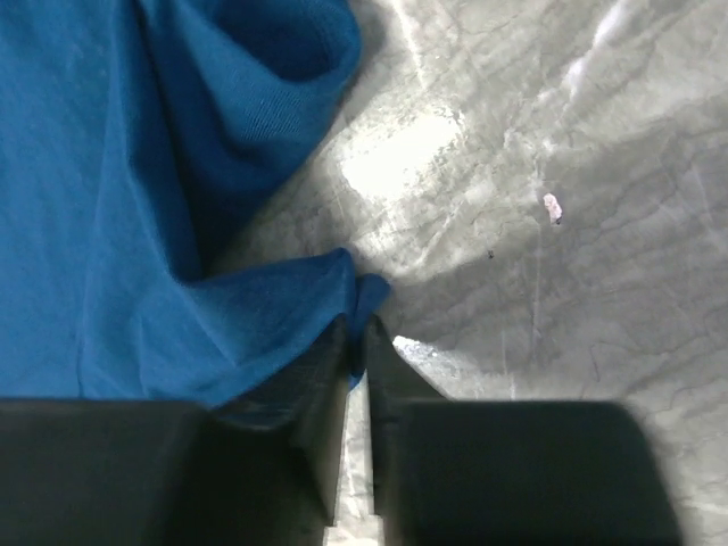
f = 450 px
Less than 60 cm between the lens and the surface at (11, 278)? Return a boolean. True
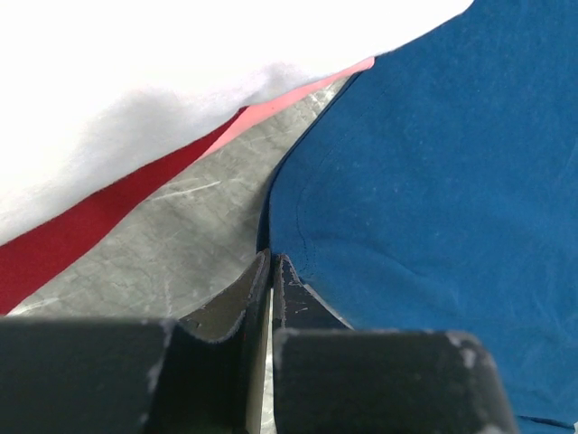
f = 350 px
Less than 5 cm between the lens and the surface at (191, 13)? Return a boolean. False
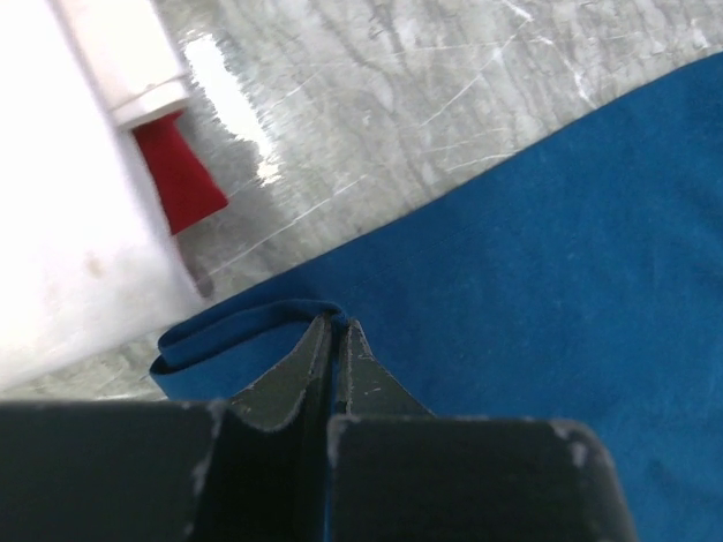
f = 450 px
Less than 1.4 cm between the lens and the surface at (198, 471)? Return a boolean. False
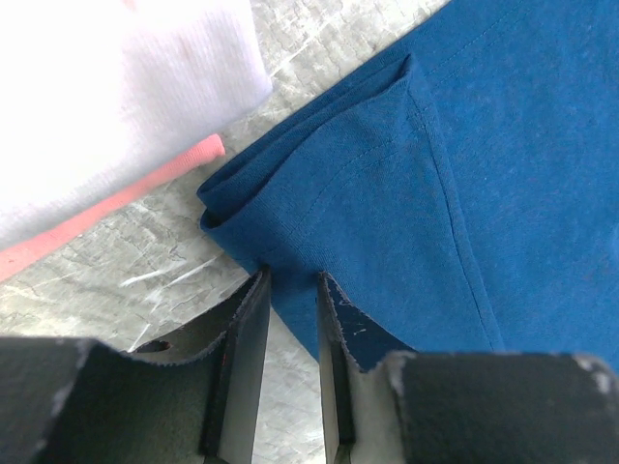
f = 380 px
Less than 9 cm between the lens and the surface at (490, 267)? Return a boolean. False
